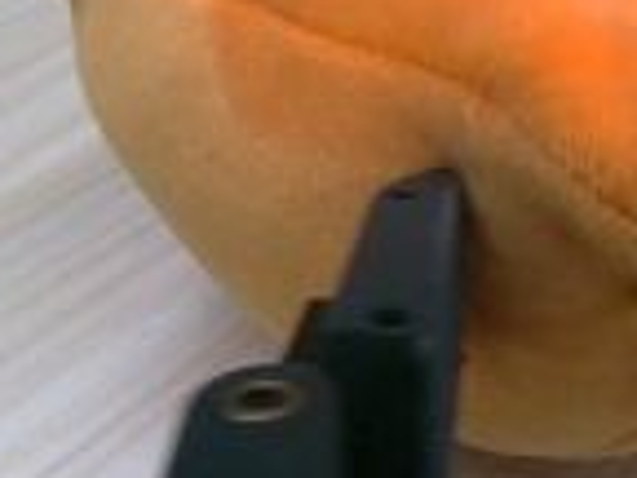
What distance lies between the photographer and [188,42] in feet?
0.39

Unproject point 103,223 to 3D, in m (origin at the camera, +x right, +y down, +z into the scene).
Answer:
(-0.043, -0.003, 0.213)

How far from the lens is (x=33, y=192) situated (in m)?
0.22

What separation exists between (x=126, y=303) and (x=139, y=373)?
0.055 ft

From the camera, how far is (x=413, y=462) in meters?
0.08

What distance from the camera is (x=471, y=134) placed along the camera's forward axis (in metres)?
0.10

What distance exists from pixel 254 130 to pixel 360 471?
0.171 feet

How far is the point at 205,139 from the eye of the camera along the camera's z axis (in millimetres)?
123

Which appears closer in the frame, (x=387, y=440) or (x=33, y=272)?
(x=387, y=440)

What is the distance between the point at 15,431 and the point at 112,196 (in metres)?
0.06

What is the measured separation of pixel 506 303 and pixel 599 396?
0.054 ft

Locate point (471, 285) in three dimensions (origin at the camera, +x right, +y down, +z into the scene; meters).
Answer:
(0.016, 0.005, 0.102)

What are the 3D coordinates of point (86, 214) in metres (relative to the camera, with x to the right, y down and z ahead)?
(-0.047, -0.005, 0.214)

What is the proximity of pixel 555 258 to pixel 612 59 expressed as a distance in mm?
21

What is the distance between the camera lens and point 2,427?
18.5 centimetres

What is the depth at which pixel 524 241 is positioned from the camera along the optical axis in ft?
0.31

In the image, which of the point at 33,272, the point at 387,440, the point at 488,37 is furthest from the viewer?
the point at 33,272

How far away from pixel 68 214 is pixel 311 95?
0.385ft

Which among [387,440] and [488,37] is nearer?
[387,440]

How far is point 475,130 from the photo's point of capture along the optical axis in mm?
95

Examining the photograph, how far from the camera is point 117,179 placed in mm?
220

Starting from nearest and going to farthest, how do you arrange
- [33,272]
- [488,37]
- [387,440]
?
[387,440] → [488,37] → [33,272]
